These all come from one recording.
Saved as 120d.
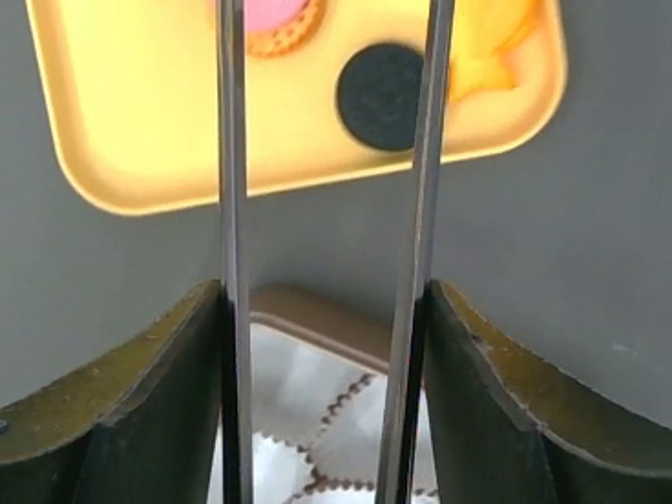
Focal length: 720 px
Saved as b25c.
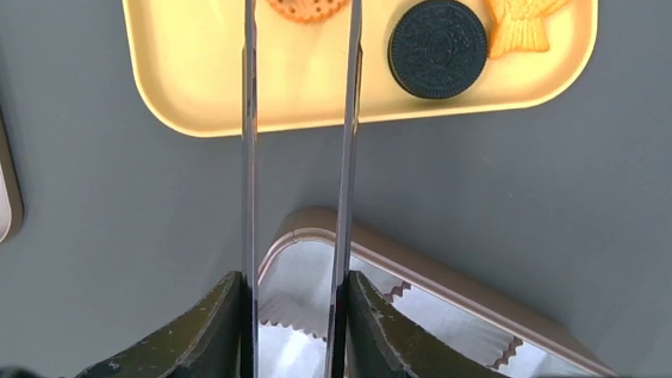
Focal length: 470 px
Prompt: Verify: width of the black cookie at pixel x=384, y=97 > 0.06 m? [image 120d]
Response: no

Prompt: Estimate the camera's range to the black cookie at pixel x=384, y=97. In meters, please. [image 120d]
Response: It's about 0.299 m away.

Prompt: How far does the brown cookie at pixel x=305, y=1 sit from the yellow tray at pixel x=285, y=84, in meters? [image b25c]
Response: About 0.039 m.

